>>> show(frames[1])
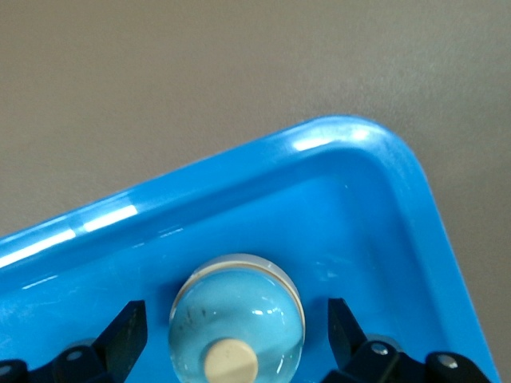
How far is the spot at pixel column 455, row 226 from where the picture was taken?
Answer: It's roughly 15.6 cm from the lens.
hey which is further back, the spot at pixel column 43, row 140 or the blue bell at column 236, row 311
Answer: The spot at pixel column 43, row 140 is further.
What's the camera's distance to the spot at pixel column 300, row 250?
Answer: The camera is 15.3 cm from the spot at pixel column 300, row 250.
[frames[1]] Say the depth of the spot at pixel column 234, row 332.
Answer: Estimated at 11.7 cm.
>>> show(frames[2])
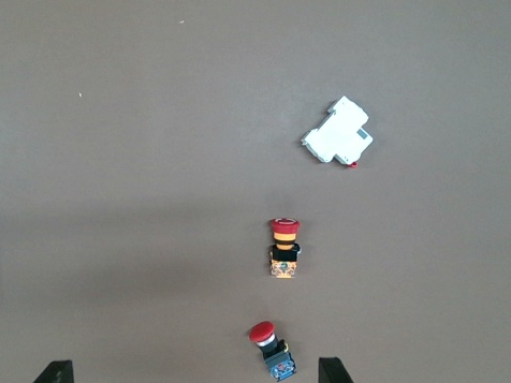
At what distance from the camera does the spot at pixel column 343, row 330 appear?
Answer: It's about 59.9 cm away.
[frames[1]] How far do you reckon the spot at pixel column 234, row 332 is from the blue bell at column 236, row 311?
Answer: I get 0.8 cm.
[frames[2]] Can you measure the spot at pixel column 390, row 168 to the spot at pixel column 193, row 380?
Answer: It's about 41.5 cm.
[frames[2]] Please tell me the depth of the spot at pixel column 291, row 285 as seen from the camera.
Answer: The spot at pixel column 291, row 285 sits about 59.0 cm away.
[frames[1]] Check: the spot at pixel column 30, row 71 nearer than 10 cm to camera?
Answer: no
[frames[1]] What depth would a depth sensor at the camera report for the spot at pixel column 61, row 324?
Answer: 15.7 cm, roughly.
